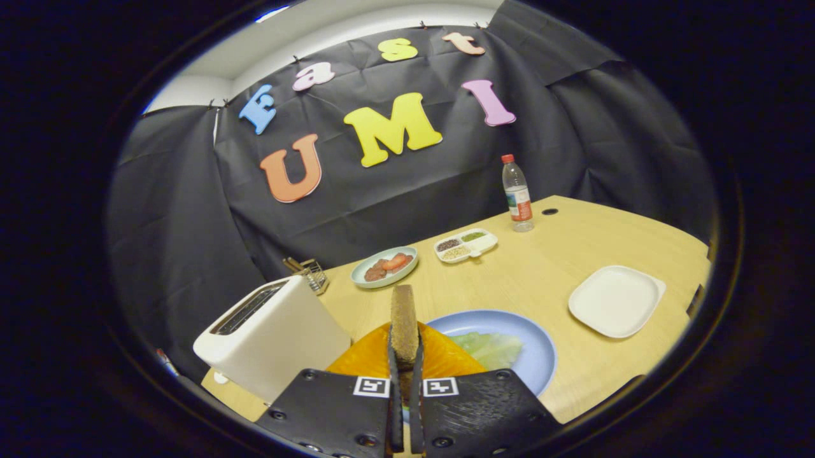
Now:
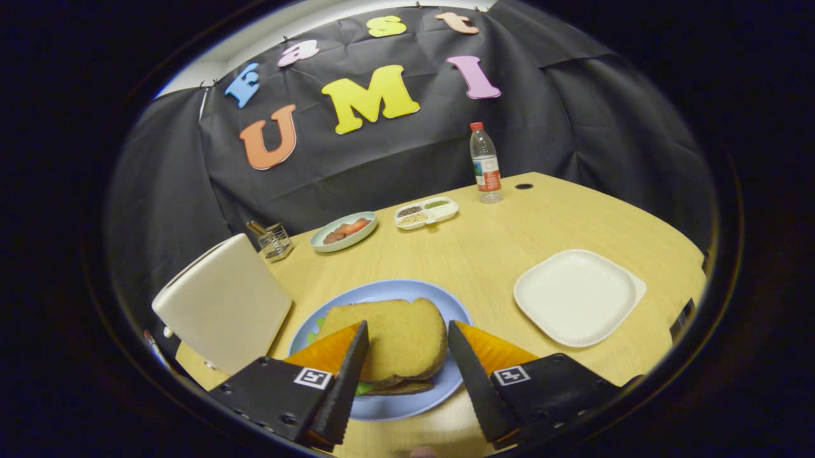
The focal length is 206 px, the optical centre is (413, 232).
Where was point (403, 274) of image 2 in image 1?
[465, 305]
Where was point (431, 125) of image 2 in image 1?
[455, 156]
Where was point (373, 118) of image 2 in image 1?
[398, 150]
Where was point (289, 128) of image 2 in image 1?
[313, 160]
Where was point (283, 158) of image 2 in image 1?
[309, 191]
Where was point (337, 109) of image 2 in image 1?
[361, 140]
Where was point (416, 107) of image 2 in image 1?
[439, 137]
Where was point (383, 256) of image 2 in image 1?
[436, 289]
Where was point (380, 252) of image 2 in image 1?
[432, 286]
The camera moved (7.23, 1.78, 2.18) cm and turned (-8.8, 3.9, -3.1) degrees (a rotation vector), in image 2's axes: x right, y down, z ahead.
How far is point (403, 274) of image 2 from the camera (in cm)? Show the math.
Same point in image 1: (465, 305)
Lens distortion: too large to triangulate
Depth ≈ 31.1 cm
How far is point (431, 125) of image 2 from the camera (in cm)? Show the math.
Same point in image 1: (455, 156)
Lens distortion: too large to triangulate
Depth ≈ 72.2 cm
